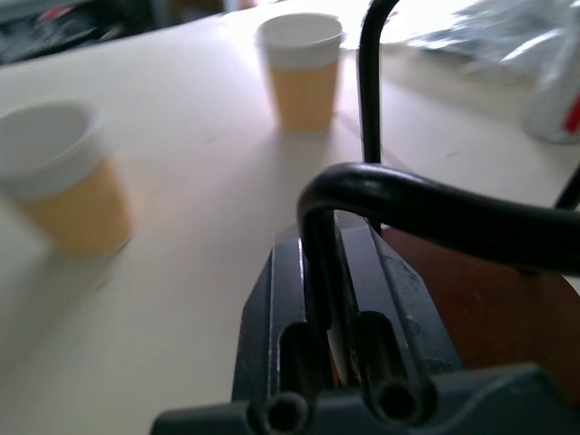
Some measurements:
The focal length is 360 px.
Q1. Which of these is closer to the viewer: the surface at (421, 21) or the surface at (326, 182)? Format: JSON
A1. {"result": "surface at (326, 182)"}

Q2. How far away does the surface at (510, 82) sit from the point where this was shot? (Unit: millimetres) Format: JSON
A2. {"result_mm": 354}

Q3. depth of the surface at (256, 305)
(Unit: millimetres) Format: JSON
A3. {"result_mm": 68}

